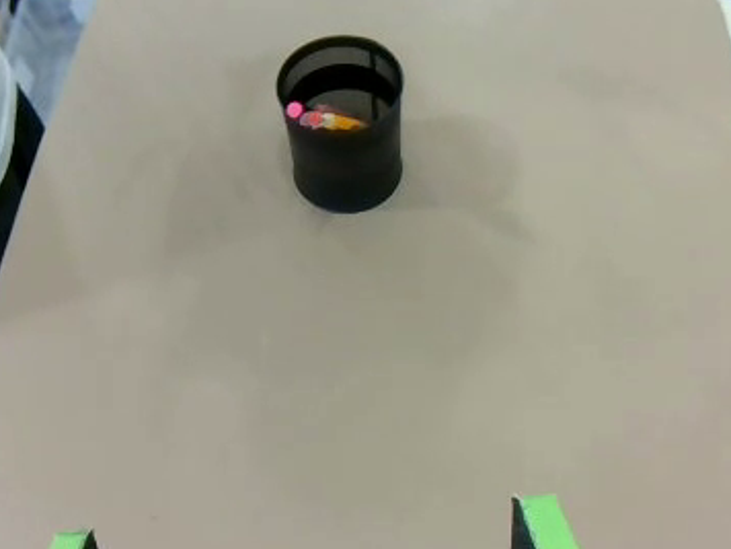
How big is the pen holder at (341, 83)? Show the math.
Real span ≈ 12.4 cm
Edges: (339, 35), (339, 210)
Span in the image = 210 − 35 = 175 px
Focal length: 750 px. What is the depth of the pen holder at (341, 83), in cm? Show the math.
Distance = focal length × real span ÷ span in the image = 750 × 12.4 ÷ 175 = 53.1 cm
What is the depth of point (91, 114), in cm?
60.1
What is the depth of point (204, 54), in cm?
61.3
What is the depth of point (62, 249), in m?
0.554
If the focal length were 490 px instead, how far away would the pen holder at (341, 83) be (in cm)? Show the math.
Distance = focal length × real span ÷ span in the image = 490 × 12.4 ÷ 175 = 34.7 cm
